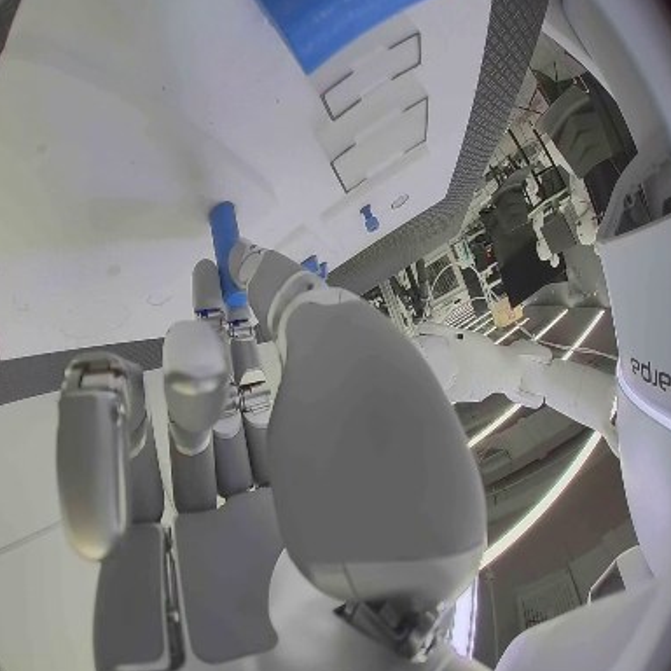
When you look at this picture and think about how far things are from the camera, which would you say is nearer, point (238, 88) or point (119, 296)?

point (238, 88)

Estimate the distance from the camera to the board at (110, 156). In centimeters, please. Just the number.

5.5

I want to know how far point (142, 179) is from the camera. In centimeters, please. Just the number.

7.5

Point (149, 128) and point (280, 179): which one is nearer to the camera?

point (149, 128)

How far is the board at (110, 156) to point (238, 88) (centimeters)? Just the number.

5.8

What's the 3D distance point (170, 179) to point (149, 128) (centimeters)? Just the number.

2.8

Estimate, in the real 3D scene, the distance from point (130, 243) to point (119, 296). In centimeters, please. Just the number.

5.6

